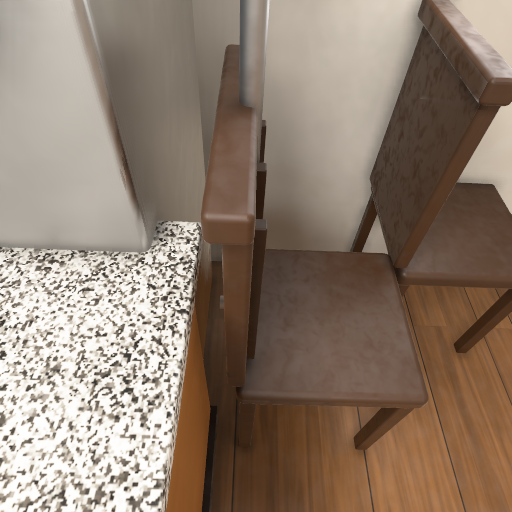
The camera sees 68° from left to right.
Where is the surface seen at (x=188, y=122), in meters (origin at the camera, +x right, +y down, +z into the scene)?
(-0.153, -0.302, 0.851)

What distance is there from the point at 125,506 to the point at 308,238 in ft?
4.25

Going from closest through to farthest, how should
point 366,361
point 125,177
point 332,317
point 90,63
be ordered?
point 90,63 < point 125,177 < point 366,361 < point 332,317

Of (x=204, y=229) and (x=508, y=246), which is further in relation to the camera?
(x=508, y=246)

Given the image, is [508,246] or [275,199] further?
[275,199]

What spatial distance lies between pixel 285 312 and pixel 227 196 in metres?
0.59

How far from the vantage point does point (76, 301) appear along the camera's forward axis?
49.3cm

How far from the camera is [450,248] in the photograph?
112.6cm

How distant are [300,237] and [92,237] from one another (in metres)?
1.12

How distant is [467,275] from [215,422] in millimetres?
856

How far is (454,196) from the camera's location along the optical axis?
1278mm

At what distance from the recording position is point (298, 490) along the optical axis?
1.14 m

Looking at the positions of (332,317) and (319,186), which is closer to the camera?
(332,317)

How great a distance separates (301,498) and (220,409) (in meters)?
0.36

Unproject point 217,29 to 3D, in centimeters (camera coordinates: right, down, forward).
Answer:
(-9.8, -57.6, 95.6)

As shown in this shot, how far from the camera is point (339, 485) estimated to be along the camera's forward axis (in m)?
1.16

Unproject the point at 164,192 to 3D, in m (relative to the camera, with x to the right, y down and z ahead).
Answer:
(-0.154, -0.107, 0.634)

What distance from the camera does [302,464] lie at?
1189 mm

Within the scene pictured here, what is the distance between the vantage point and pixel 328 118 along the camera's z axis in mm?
1143

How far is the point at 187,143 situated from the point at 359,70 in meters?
0.54

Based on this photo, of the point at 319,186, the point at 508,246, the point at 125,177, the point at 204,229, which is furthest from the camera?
the point at 319,186

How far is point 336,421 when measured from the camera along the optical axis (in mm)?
1277

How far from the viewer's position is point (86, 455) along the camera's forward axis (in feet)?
1.25
